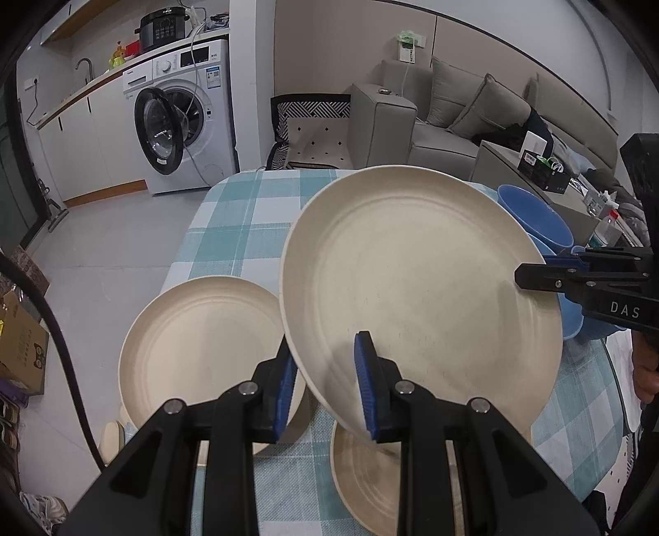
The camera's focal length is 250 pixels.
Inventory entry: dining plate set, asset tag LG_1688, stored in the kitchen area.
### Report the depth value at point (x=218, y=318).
0.250 meters

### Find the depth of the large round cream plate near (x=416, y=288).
0.155 meters

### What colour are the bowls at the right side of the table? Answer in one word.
Blue

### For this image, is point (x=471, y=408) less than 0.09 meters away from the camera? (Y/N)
Y

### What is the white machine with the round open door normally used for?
Washing clothes

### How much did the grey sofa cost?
The photo can't tell me what the sofa cost.

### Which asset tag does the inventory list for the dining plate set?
LG_1688

